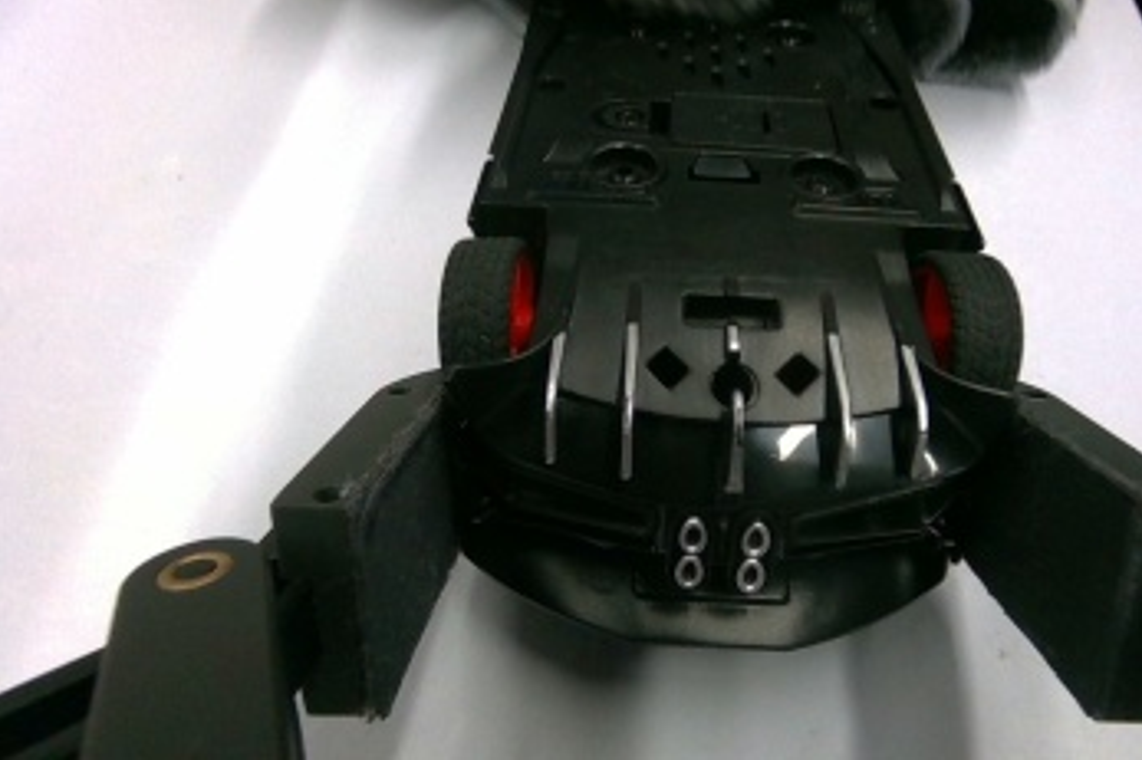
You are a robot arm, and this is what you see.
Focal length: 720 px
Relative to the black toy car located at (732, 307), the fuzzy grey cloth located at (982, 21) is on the right in the image.
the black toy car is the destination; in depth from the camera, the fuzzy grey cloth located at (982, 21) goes closer
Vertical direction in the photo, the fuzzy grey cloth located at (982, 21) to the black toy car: down.
